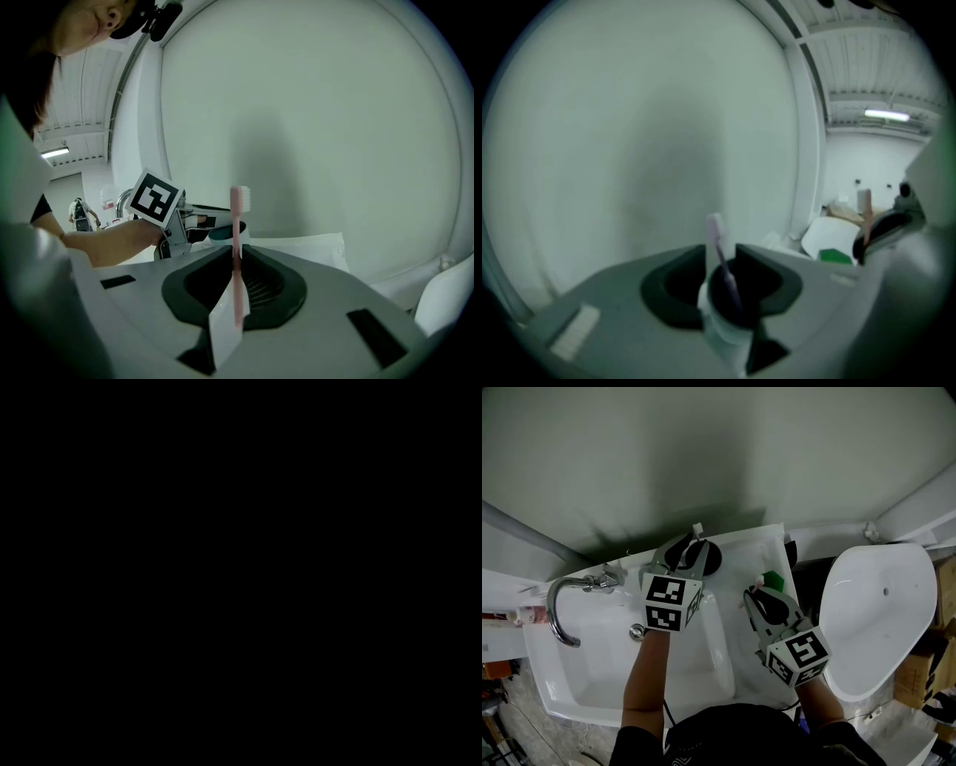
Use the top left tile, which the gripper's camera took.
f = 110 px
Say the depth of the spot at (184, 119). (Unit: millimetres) Approximately 489mm
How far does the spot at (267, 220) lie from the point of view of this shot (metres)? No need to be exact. Approximately 0.39m
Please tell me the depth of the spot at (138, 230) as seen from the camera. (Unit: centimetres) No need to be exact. Approximately 15cm
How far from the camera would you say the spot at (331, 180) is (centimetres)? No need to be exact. Approximately 27cm
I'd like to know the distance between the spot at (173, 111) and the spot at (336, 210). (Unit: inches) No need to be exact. Approximately 35in
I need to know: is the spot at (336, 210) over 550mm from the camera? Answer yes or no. No
